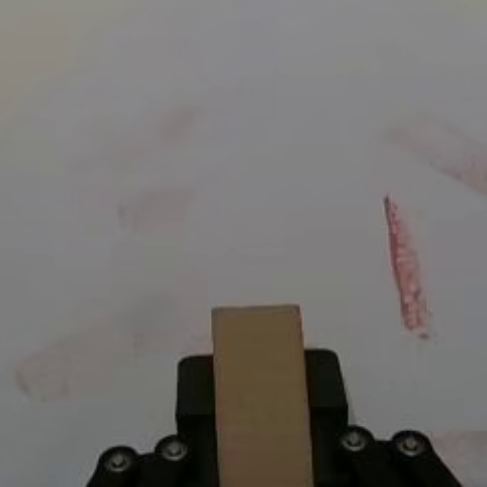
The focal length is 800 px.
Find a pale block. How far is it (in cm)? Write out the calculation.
Position in the image: (260, 421)
Edges: (217, 425), (309, 420)
Size in the image = sqrt((309 - 217)^2 + (425 - 420)^2) = 92 px
True size: about 1.7 cm
Depth = focal length * true size / size in the image = 800 * 1.7 / 92 = 14.8 cm
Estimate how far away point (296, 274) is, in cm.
20.4
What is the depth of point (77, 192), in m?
0.224
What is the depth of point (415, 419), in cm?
18.4
